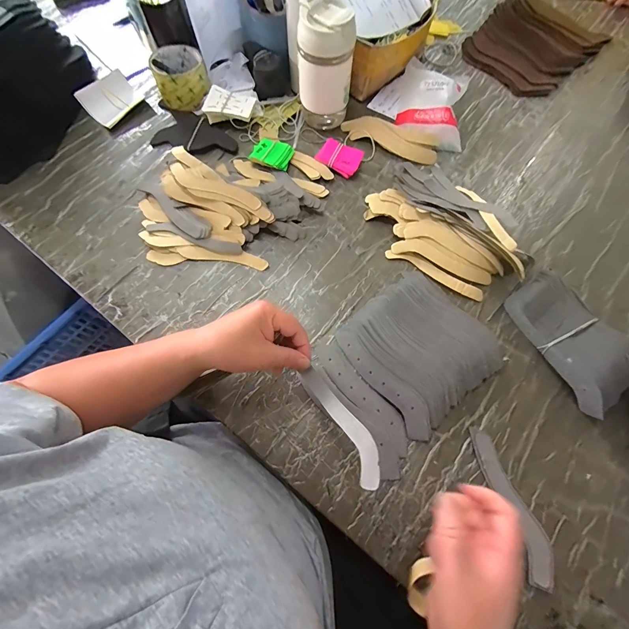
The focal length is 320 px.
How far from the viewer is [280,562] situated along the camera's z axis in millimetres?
256

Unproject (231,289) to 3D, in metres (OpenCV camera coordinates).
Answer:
(-0.118, -0.036, 0.450)

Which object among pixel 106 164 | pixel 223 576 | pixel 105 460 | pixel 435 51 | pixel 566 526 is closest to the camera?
pixel 223 576

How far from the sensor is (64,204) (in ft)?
1.658

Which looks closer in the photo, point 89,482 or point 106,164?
point 89,482

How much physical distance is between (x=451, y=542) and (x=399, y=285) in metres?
0.296

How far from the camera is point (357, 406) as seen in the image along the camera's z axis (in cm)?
39.1

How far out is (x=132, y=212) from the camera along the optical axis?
49.9 cm

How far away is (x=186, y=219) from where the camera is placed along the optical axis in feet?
1.559

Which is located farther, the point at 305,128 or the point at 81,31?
the point at 81,31

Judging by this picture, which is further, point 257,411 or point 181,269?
point 181,269

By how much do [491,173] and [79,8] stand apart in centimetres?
92.2

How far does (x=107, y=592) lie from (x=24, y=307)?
0.743 m

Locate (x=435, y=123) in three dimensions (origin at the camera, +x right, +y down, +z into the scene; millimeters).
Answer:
(202, -319, 529)

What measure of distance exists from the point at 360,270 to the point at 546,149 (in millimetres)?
406

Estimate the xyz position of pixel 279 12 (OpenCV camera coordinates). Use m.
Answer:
(-0.055, -0.482, 0.505)

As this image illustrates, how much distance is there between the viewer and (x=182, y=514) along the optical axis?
235mm

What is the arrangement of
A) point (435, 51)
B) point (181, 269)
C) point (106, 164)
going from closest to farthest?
point (181, 269)
point (106, 164)
point (435, 51)

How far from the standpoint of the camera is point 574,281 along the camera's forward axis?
18.05 inches

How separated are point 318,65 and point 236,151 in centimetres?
18.2

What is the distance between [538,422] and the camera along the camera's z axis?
0.389 meters

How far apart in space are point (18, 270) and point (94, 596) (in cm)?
72.9

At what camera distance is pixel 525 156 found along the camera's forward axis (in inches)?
21.19
